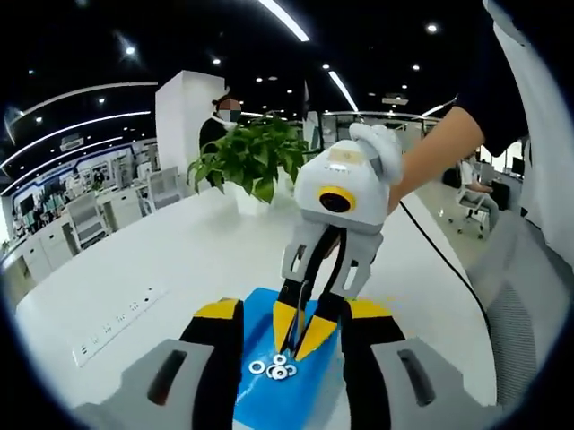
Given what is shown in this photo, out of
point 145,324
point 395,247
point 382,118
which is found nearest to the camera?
point 145,324

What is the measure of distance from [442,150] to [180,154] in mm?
3354

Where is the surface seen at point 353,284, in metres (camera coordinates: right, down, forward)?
(0.051, 0.056, 0.141)

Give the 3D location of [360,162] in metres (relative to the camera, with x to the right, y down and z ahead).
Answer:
(0.045, -0.035, 0.115)

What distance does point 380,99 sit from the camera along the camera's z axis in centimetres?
438.5

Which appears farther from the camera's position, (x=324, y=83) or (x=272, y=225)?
(x=324, y=83)

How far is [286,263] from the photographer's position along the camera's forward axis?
0.17 metres

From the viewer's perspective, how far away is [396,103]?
13.994 feet

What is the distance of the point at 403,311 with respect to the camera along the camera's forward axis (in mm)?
224

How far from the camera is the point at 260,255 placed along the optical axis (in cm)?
40.8

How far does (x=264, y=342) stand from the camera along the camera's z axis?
206mm

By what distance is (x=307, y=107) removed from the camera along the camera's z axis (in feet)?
5.60

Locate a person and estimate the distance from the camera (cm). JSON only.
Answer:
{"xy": [220, 125], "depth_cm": 118.5}

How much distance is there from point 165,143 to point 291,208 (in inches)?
132.26

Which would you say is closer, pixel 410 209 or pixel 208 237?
pixel 208 237

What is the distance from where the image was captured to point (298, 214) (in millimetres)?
616

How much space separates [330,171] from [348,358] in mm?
110

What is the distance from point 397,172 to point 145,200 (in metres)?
2.75
